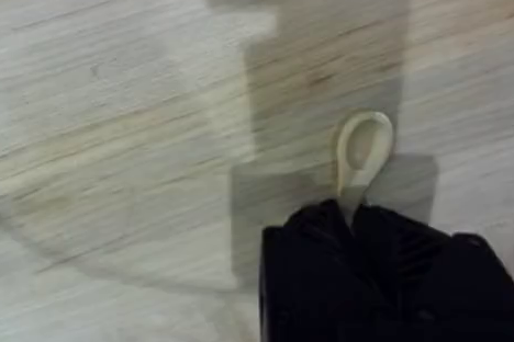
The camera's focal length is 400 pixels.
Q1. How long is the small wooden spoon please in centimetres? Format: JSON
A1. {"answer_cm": 4.3}

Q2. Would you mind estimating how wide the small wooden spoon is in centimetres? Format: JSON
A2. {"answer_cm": 2.7}

